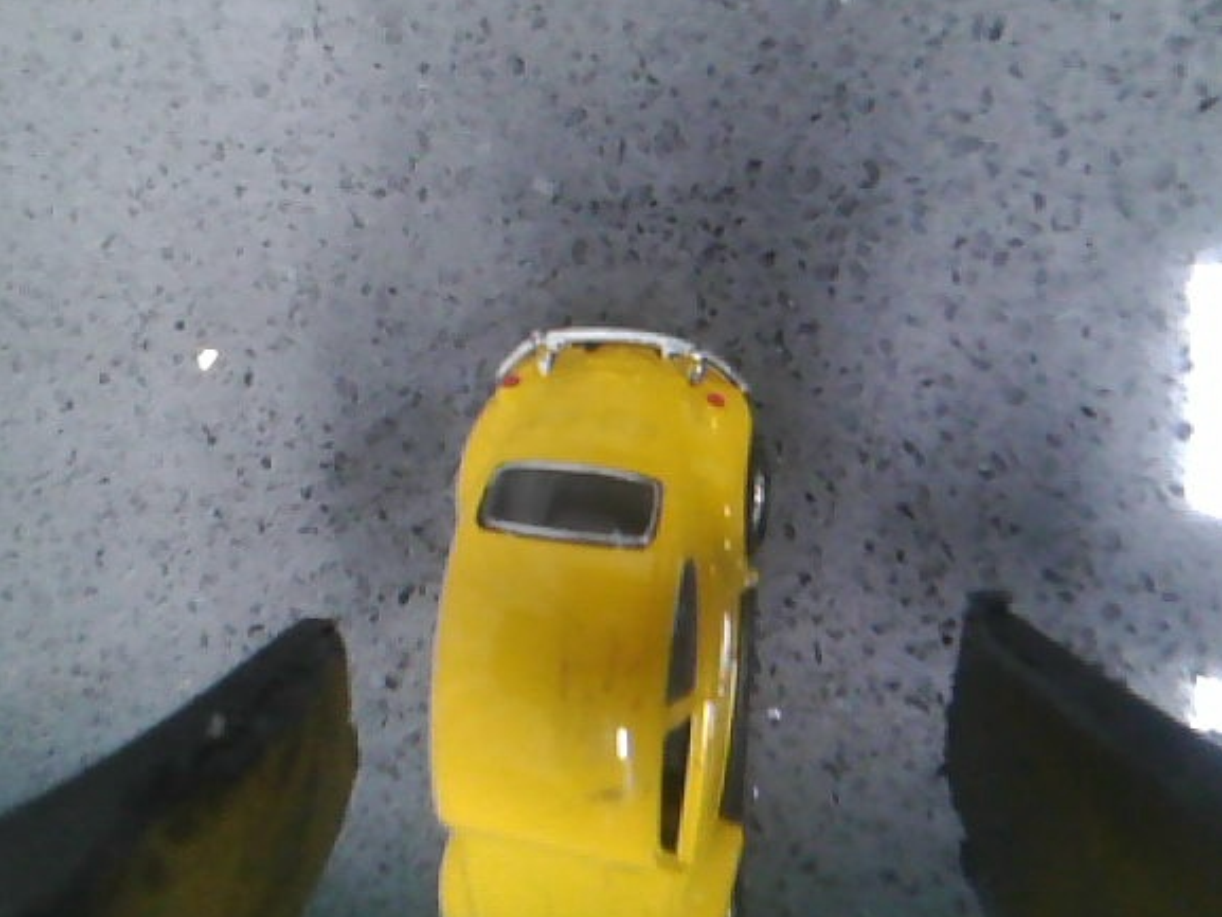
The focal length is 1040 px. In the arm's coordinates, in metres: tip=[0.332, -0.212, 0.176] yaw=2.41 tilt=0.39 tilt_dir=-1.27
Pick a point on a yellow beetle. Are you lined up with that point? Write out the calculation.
Yellow beetle: pixel (594, 617)
Spot straight below the gripper: (674, 692)
Offset right in the image ≈ -0.010 m
Offset up in the image ≈ 0.010 m
Image right, in the arm's axes = (cos(yaw), sin(yaw)) = (cos(2.41), sin(2.41)) = (-0.744, 0.668)
Image up, in the arm's axes = (-sin(yaw), cos(yaw)) = (-0.668, -0.744)
Move = offset right · image right + offset up · image up = -0.010 · (-0.744, 0.668) + 0.010 · (-0.668, -0.744) = (0.001, -0.014) m
Goal = tip + move = (0.332, -0.212) + (0.001, -0.014) = (0.333, -0.226) m
Length of the move = √(0.001² + (-0.014)²) = 0.014 m
Lined up (within 0.02 m)? 0.014 < 0.02, so yes
